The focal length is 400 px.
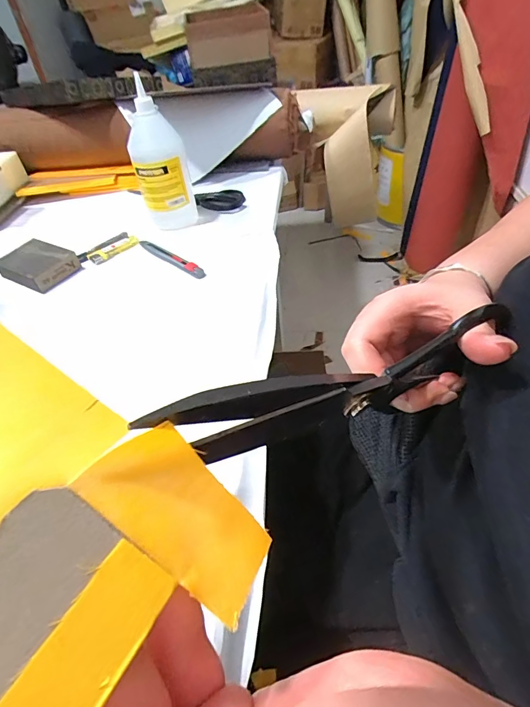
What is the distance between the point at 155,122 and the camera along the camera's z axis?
55.5 centimetres

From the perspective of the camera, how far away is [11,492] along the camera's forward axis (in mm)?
85

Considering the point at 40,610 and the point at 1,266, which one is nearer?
the point at 40,610

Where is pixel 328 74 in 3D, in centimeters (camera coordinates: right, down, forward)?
(32.1, -142.2, 205.6)

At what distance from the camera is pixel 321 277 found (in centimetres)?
190.3

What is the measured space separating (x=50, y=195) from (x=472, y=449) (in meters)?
0.804

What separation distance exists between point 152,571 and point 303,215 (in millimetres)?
2301

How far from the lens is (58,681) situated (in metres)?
0.076

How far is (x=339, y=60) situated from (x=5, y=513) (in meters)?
2.469

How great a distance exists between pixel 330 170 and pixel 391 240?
1.245 metres

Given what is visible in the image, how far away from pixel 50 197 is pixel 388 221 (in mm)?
1563

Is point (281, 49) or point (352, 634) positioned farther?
point (281, 49)

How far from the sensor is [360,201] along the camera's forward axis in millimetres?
839

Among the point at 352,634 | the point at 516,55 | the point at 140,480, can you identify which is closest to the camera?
the point at 140,480

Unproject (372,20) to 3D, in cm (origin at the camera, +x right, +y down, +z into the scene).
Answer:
(45.2, -139.5, 169.3)

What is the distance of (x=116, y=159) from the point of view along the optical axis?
0.791m

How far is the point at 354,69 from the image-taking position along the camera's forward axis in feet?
6.737

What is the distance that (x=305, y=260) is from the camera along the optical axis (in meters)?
2.006

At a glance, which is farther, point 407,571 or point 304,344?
point 304,344

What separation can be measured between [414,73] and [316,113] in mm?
1065

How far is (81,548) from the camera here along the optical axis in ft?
0.285

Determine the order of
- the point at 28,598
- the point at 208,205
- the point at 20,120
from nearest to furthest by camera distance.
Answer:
the point at 28,598
the point at 208,205
the point at 20,120

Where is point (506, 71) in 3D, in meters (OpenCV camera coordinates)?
(0.683, -0.797, 1.142)
